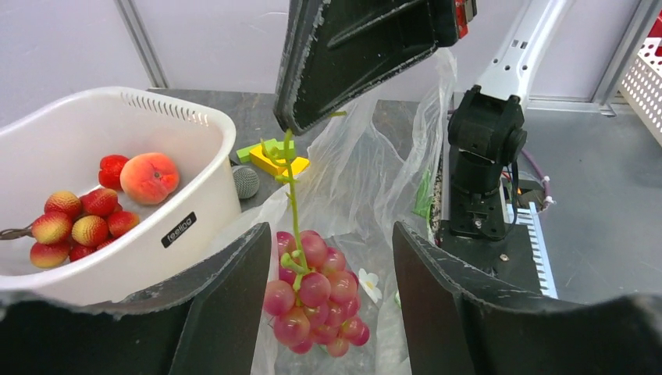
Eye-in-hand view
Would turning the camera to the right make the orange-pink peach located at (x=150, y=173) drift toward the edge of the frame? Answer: Yes
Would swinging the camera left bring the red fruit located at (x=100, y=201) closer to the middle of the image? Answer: Yes
